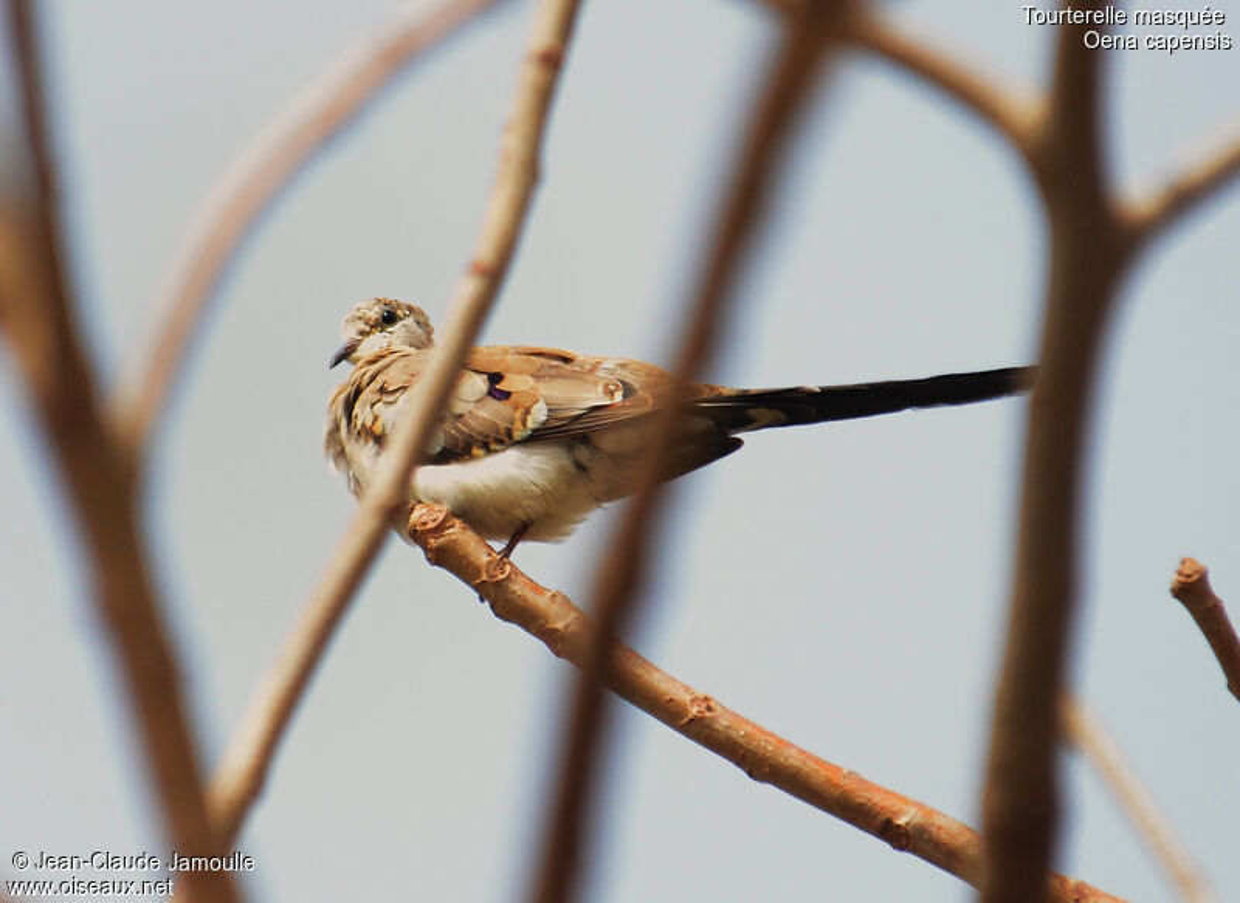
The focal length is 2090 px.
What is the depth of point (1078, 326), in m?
0.288
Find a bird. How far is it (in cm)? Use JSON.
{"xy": [572, 422], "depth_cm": 60.6}
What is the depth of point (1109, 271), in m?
0.290
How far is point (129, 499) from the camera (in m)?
0.278
